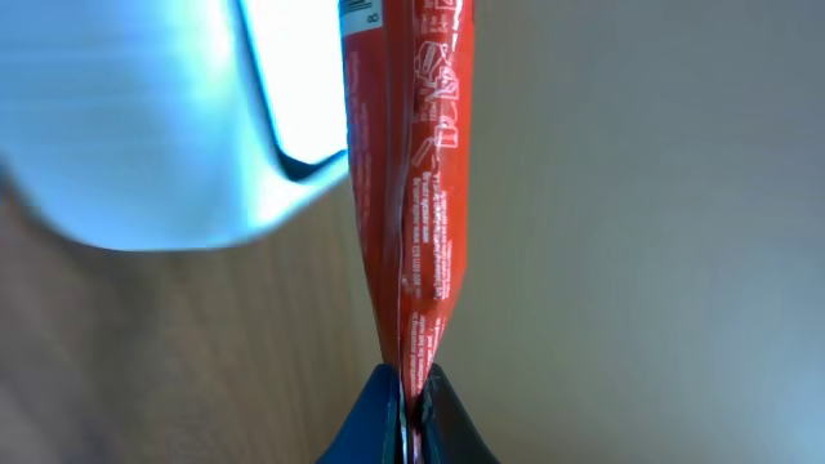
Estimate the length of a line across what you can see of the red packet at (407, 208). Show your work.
Physical size ≈ 2.0 cm
Endpoints: (357, 208), (465, 208)
Size in the image = 465 - 357 = 108 px
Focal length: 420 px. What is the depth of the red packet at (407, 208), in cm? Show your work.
Depth = focal length * physical size / size in the image = 420 * 2.0 / 108 = 7.8 cm
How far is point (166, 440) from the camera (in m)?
0.173
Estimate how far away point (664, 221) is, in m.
0.297
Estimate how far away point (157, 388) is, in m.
0.166
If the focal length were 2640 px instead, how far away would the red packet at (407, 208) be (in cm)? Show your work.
Depth = focal length * physical size / size in the image = 2640 * 2.0 / 108 = 48.9 cm
